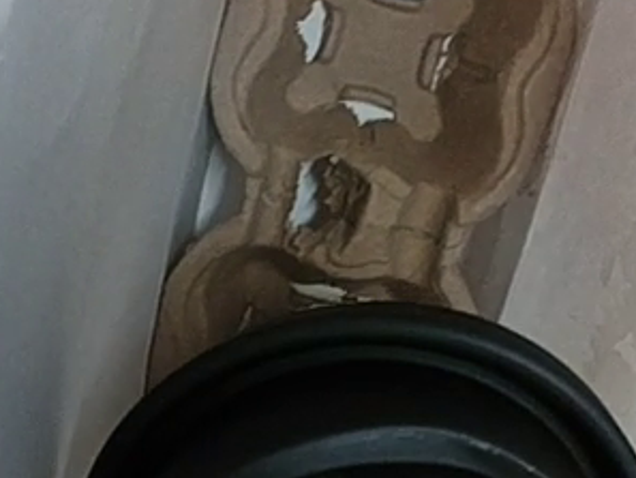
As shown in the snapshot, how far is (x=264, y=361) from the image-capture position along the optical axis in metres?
0.093

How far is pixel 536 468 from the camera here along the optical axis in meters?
0.079

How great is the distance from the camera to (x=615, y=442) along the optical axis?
0.090 metres

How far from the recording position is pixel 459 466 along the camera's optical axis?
0.256ft

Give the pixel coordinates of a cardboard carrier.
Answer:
(390,69)

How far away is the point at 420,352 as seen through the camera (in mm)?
92

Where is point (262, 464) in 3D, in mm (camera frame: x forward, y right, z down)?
(79, -6, 25)

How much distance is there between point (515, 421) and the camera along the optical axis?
0.086 meters

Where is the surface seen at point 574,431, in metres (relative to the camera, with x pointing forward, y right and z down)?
(0.091, 0.034, 0.025)

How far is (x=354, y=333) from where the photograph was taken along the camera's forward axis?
0.092m

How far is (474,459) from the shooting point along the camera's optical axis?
7.8cm
